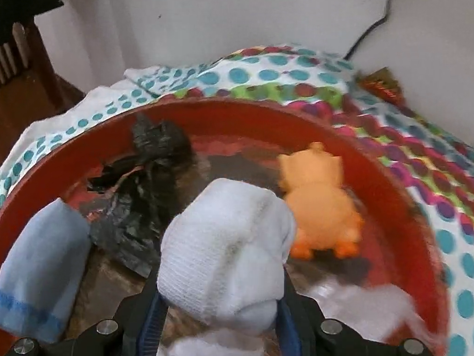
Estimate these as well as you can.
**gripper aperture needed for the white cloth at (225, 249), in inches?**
About 1.7 inches

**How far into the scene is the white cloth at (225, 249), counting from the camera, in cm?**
About 8.8 centimetres

